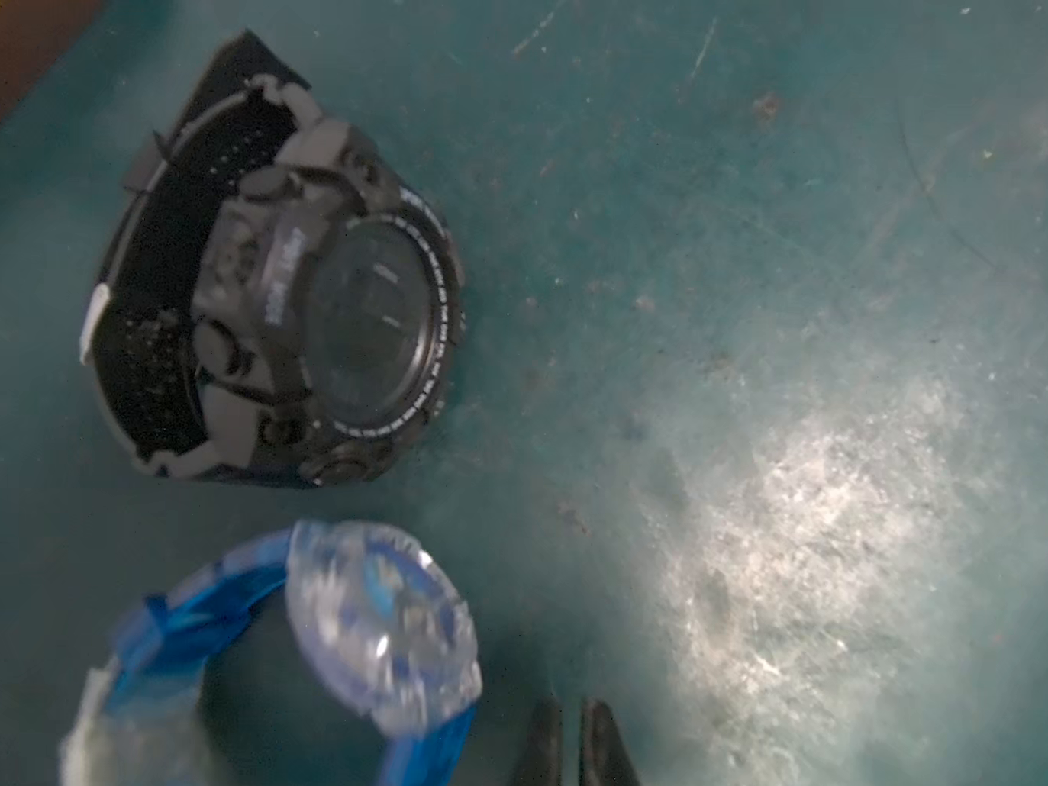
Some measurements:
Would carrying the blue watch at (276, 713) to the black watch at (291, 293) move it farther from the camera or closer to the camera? closer
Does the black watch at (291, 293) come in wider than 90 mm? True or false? false
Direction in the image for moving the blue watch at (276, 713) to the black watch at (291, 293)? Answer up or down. up
